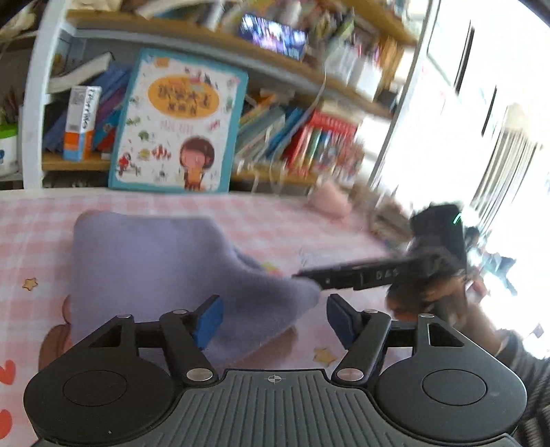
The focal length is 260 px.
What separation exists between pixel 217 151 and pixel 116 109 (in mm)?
244

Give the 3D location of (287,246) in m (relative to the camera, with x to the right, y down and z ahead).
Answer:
(0.019, 0.015, 0.434)

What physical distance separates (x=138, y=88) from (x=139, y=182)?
0.619ft

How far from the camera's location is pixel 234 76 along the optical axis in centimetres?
47.2

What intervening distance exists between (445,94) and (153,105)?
176.2cm

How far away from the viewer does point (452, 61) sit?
111.0 cm

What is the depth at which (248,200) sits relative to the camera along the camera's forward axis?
0.555 m

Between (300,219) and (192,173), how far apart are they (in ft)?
0.804

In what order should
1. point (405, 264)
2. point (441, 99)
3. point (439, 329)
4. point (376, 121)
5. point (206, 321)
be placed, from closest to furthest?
point (439, 329) → point (206, 321) → point (405, 264) → point (376, 121) → point (441, 99)

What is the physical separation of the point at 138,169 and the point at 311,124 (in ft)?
1.604

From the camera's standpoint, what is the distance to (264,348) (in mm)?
229

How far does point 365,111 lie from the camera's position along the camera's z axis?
2.496ft

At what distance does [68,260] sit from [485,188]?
400.2 cm

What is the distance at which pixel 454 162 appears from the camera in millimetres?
1761

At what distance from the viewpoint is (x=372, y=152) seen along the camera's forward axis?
81.0 cm

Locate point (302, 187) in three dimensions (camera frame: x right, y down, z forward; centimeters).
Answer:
(7.3, -13.6, 70.1)

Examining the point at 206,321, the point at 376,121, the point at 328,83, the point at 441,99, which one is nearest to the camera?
the point at 206,321

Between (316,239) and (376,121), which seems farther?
(376,121)

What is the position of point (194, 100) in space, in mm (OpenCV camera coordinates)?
(-163, -273, 446)

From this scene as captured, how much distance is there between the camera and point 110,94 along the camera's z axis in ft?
1.261

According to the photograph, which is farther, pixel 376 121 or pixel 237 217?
pixel 376 121

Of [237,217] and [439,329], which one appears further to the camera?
[237,217]

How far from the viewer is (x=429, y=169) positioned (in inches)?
61.27
